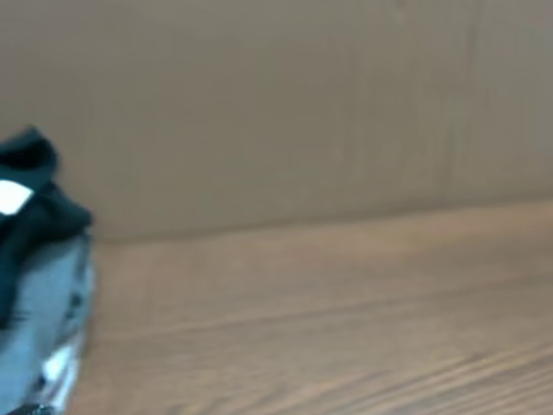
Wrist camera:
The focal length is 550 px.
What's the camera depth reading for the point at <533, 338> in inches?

19.3

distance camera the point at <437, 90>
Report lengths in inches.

24.9

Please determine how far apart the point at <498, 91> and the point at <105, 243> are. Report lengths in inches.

19.5

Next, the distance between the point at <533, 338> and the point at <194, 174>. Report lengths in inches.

15.2

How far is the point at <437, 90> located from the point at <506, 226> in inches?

7.6

